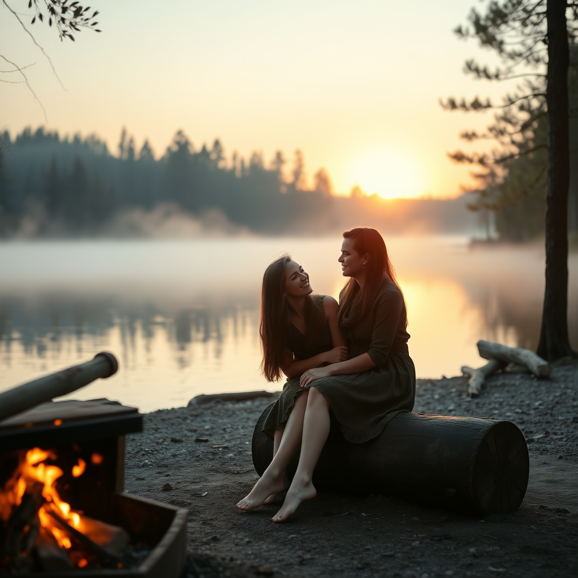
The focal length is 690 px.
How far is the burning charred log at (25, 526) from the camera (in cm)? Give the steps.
Edge pixels: (28, 486), (16, 570)
True span ≈ 36.5 cm
Apparent span = √((28 - 16)² + (570 - 486)²) = 85 px
Depth = focal length × true span / apparent span = 690 × 36.5 / 85 = 296.3 cm
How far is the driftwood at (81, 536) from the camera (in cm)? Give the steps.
Edge pixels: (44, 511), (114, 562)
True span ≈ 38.6 cm
Apparent span = √((114 - 44)² + (562 - 511)²) = 87 px
Depth = focal length × true span / apparent span = 690 × 38.6 / 87 = 306.1 cm
